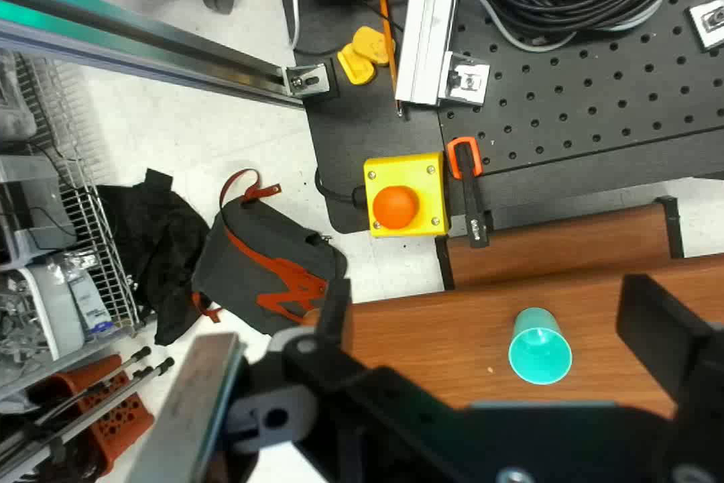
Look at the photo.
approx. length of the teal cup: 69 mm
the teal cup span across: 48 mm
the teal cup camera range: 410 mm
